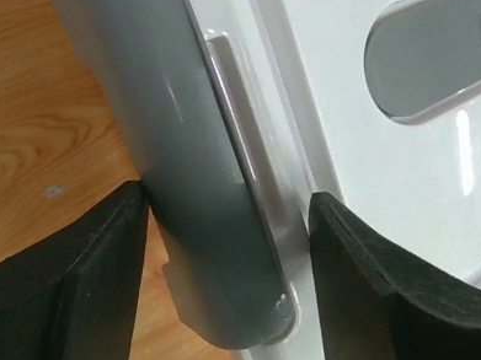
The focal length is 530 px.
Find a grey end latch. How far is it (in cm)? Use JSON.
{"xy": [181, 139], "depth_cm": 12.5}
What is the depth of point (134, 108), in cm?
12.5
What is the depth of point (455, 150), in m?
0.173
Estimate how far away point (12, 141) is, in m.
0.253
